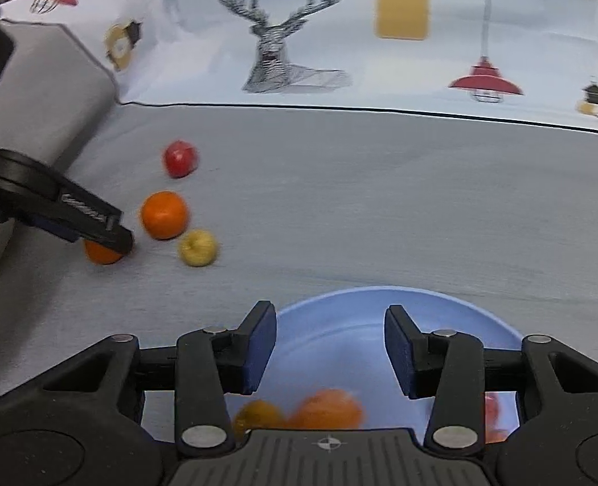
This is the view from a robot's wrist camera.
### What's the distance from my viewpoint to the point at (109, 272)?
12.4 inches

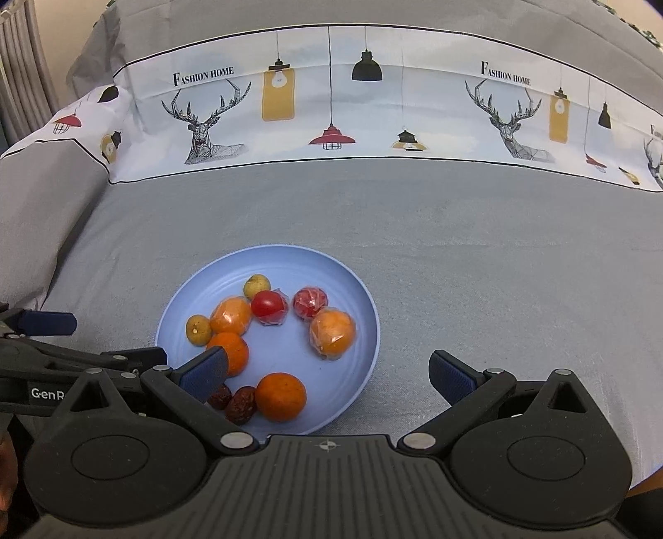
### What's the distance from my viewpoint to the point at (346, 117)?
21.0 inches

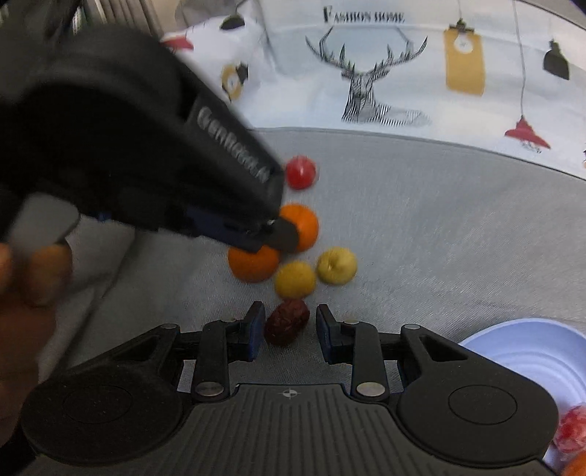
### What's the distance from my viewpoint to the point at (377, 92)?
13.7 inches

